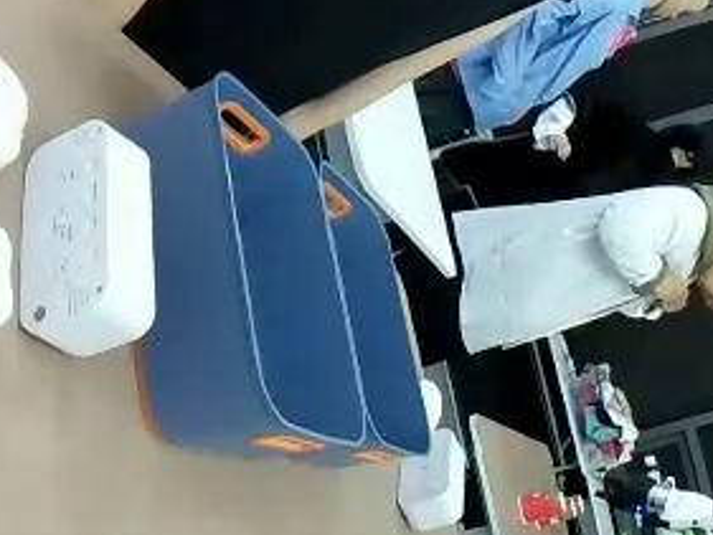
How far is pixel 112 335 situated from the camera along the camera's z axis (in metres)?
0.522

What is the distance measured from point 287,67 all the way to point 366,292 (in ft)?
0.853

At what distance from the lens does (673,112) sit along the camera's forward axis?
5.179m

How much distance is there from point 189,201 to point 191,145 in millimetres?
43

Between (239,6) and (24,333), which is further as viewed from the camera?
(239,6)

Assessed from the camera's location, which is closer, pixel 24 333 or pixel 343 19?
pixel 24 333

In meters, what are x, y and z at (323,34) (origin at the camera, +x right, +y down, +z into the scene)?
(-0.033, -0.225, 0.868)

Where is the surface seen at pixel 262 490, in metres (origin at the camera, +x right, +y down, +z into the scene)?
(-0.079, 0.185, 0.747)

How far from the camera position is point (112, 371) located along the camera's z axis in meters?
0.597

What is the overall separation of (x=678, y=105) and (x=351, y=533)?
15.882 feet

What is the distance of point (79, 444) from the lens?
0.537 meters

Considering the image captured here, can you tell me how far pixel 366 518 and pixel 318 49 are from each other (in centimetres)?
48.6

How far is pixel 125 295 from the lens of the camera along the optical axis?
19.98 inches

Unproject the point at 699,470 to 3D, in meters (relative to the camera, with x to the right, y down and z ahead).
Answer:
(1.798, 1.057, 4.524)

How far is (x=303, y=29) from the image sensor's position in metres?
0.859

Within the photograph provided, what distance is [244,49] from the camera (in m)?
0.880

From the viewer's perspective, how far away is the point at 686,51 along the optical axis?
5230 millimetres

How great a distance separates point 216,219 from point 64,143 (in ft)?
0.398

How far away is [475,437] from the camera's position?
215.4 cm

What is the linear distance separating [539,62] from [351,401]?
200.0 centimetres
